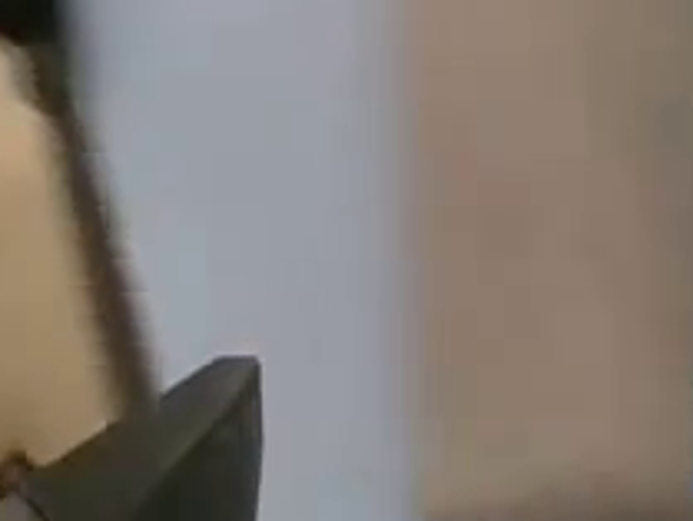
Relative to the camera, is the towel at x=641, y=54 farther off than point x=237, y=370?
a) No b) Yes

b

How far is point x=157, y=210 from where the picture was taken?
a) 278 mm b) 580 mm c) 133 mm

a

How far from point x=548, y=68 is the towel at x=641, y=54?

20 mm

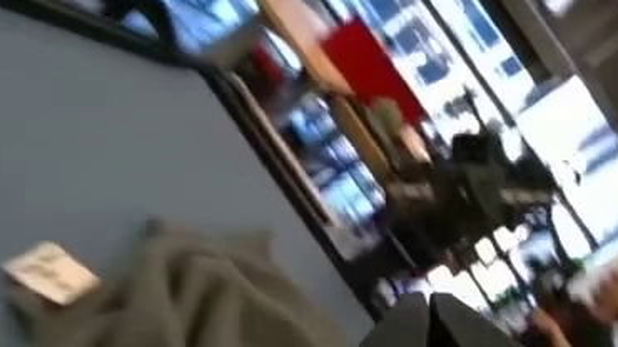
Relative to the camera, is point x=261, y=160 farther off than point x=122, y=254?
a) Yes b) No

a

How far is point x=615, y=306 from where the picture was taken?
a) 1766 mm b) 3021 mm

a

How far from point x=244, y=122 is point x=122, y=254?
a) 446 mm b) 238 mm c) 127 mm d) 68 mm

a

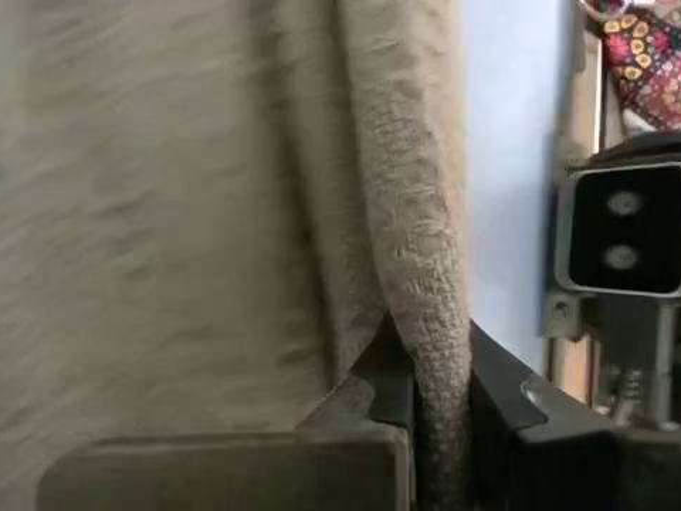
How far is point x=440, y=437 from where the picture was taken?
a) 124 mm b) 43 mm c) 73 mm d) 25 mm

c

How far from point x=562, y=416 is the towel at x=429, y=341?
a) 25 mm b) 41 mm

a

